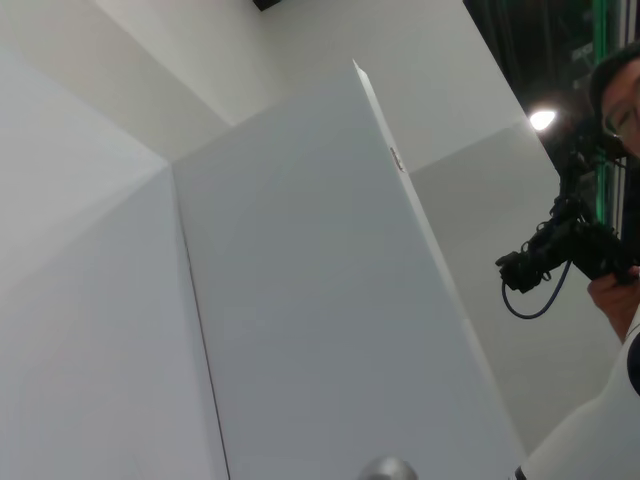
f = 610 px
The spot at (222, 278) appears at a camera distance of one hundred one centimetres.
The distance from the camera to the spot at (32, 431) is sixty-one centimetres.
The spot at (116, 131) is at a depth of one hundred four centimetres.
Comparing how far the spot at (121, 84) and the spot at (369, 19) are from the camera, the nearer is the spot at (121, 84).
